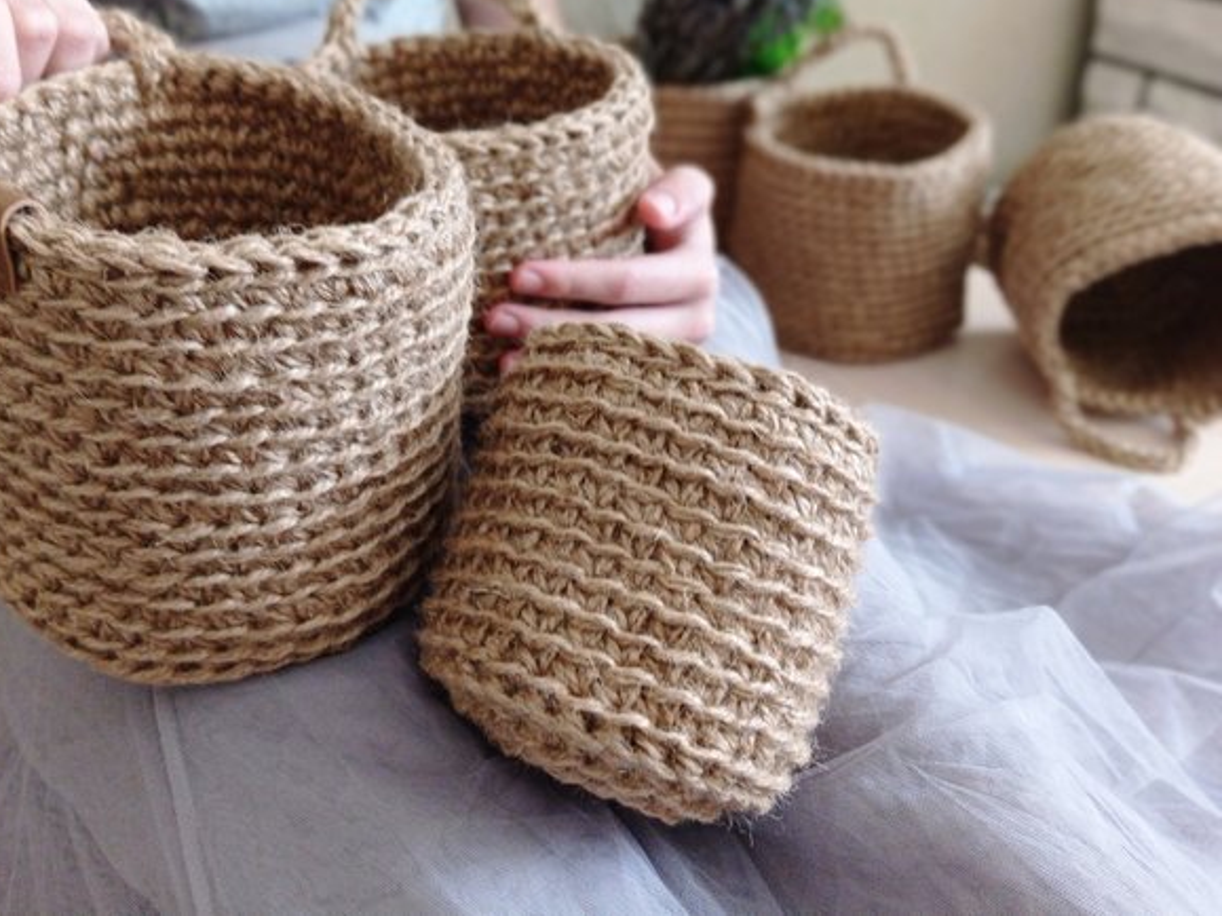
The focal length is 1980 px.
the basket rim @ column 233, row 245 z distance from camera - 54.4 centimetres.
